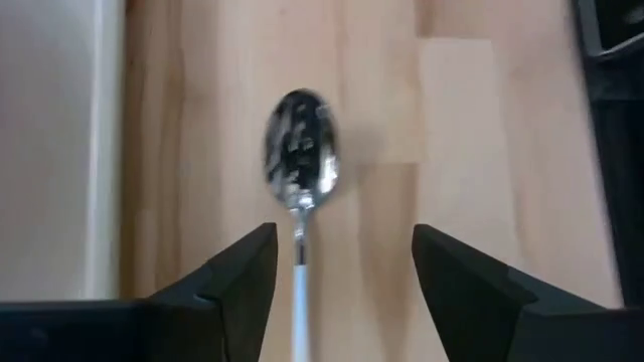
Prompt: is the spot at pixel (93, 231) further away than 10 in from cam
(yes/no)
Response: no

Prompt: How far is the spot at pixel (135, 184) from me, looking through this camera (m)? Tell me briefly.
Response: In this image, the depth of the spot at pixel (135, 184) is roughly 0.150 m.

